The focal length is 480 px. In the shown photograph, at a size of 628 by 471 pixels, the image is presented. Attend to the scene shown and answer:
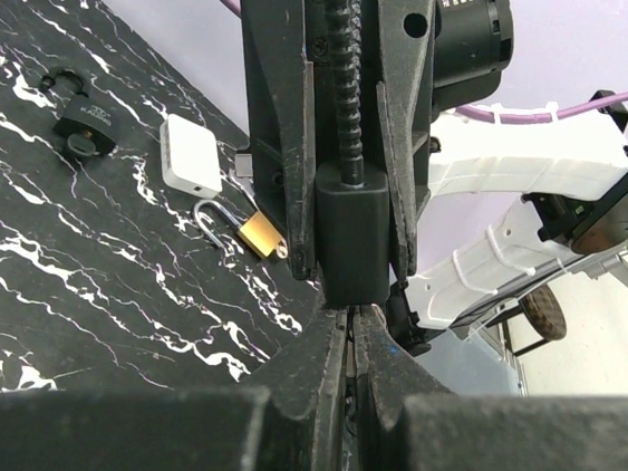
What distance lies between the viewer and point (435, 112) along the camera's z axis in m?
0.288

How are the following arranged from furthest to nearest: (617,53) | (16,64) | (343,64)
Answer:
(617,53) > (16,64) > (343,64)

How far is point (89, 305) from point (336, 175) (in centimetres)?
39.9

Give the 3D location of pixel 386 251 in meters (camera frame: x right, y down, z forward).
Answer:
(0.018, 0.004, 0.120)

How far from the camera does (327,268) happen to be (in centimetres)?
12.1

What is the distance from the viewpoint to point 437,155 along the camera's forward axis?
0.318 m

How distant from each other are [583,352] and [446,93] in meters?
2.564

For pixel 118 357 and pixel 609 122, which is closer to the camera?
pixel 609 122

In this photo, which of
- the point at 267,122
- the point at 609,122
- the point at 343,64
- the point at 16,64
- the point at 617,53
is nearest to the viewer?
the point at 343,64

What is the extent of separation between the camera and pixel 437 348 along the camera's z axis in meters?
0.859

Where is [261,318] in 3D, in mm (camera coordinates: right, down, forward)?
(-62, 101, 593)

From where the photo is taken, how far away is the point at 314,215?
0.394 ft

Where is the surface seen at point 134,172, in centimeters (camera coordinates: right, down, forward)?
(-20.5, -7.2, 57.5)

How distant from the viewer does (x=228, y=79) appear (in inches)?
30.34

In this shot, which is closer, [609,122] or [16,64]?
[609,122]

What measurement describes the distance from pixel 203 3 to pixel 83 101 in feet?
0.878

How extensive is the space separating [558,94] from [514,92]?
64 millimetres

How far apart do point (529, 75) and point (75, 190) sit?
0.606 m

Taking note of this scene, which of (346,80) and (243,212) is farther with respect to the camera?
(243,212)

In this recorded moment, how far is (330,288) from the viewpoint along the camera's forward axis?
123 mm

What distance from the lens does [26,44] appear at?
56.2 centimetres

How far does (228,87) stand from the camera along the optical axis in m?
0.773

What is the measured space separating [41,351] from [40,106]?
10.58 inches
